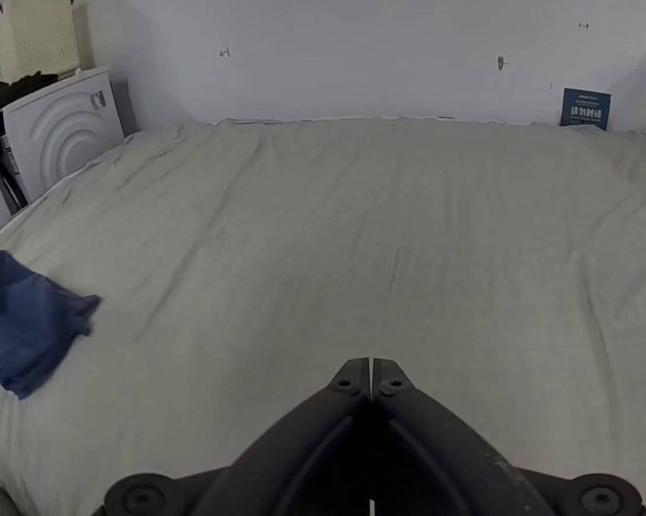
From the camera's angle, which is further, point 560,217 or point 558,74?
point 558,74

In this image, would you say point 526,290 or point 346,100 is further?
point 346,100

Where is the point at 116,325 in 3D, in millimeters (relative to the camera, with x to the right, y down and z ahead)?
(-271, 93, 381)

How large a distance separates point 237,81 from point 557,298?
1.238 m

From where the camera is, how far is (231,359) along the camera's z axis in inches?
13.01

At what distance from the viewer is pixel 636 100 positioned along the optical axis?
652 mm

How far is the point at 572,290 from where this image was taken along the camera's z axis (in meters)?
0.308

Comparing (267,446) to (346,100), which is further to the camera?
(346,100)

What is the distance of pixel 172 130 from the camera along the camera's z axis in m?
1.116

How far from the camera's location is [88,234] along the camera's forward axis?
0.576 meters

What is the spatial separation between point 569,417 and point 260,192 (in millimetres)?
569

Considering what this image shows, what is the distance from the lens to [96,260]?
504 mm

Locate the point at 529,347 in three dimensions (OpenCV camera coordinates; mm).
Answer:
(197, 95, 275)

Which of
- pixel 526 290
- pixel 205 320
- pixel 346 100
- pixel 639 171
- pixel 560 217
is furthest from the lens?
pixel 346 100

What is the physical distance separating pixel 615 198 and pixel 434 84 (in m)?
0.691

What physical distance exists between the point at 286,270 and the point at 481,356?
253mm

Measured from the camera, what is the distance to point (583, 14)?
1.897ft

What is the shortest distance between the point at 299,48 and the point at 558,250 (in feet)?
3.333

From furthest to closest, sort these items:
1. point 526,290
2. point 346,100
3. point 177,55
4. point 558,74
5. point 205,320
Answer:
point 177,55 → point 346,100 → point 558,74 → point 205,320 → point 526,290

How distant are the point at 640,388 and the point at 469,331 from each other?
0.629 feet

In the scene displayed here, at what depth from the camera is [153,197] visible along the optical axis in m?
0.659

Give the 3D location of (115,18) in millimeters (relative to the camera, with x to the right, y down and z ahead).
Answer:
(-1042, -1055, 1089)

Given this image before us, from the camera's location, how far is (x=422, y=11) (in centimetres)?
77.4
